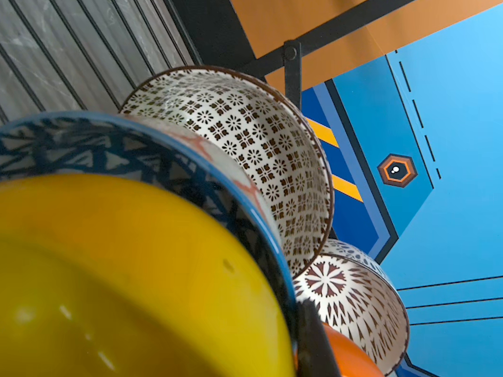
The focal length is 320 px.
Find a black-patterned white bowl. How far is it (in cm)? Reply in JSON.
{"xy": [221, 103], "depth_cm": 19.0}
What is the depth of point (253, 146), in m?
0.20
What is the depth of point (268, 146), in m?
0.20
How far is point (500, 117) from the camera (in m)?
0.35
